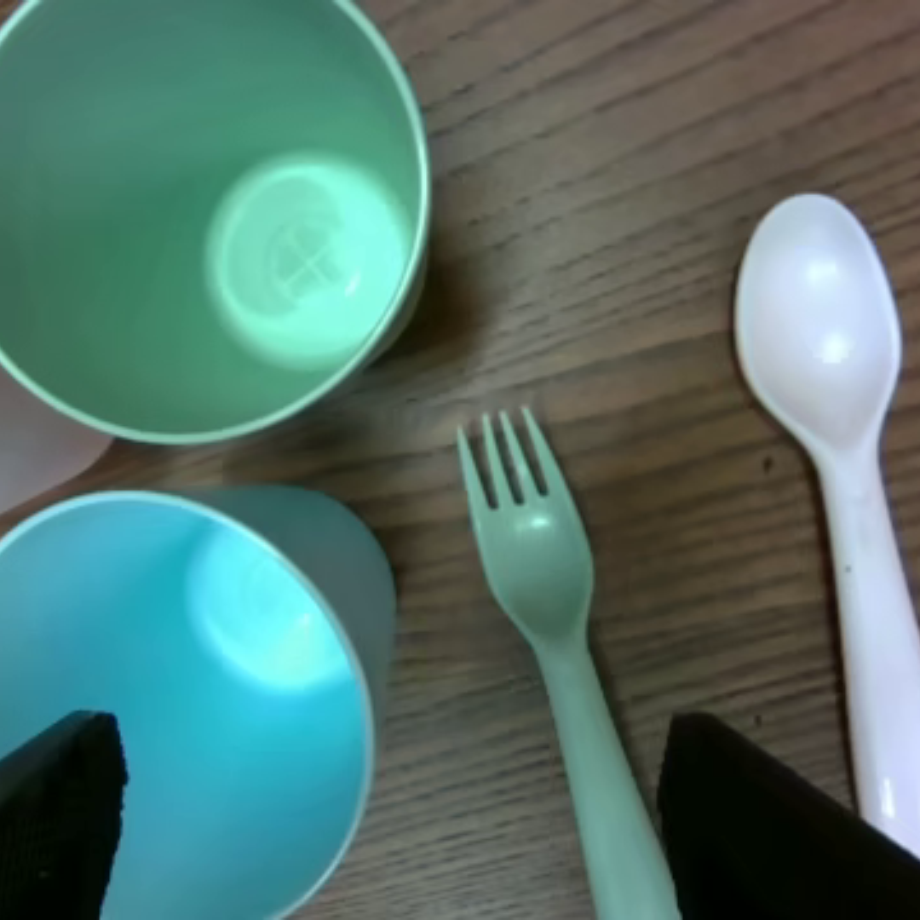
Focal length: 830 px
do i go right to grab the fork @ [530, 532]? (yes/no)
yes
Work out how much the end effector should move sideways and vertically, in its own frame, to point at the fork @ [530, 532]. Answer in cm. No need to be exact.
4 cm to the right / 3 cm down
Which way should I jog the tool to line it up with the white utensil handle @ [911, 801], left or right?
right
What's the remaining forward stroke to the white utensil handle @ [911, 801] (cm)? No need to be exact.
approximately 7 cm
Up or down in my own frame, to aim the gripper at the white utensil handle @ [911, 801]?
down
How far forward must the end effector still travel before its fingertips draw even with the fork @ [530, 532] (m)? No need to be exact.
approximately 0.10 m
